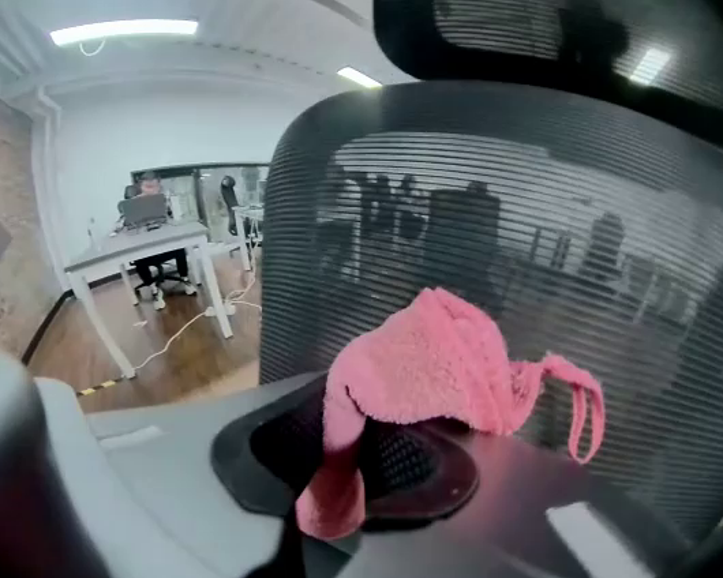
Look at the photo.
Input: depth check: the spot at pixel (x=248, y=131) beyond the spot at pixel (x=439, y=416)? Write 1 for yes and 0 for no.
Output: 1
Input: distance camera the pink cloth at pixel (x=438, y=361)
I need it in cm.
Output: 7.9
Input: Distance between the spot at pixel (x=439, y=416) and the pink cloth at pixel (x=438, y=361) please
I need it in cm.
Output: 2.1
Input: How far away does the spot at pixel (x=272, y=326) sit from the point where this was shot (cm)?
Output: 14.6
